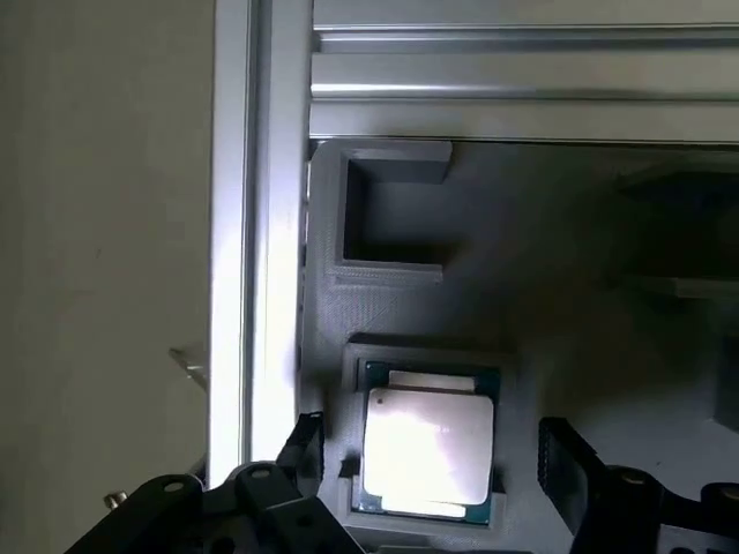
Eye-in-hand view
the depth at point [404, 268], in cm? Its depth is about 12.3 cm.
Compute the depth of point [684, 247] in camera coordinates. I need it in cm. It's 15.0 cm away.
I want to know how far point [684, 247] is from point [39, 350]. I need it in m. Looks like 1.339 m.
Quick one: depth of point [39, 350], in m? About 1.108 m.
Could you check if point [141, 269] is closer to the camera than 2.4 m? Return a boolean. true
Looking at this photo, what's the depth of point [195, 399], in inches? About 42.2 in.
